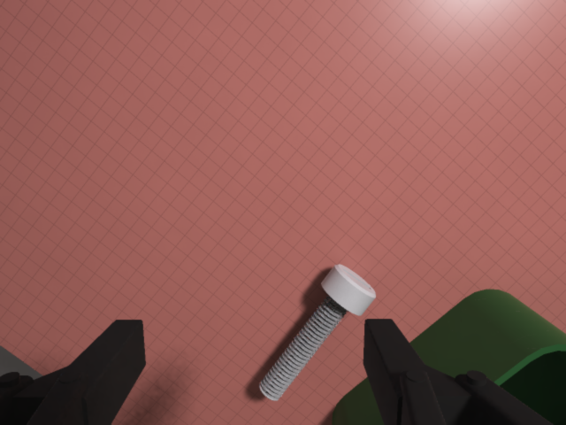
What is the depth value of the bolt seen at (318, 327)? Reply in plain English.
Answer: Along the camera's viewing axis, the bolt seen at (318, 327) is 31.4 centimetres out.
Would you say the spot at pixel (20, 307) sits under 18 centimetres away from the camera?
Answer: no
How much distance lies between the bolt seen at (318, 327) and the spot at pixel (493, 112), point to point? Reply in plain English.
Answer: The direct distance between the bolt seen at (318, 327) and the spot at pixel (493, 112) works out to 20.5 centimetres.
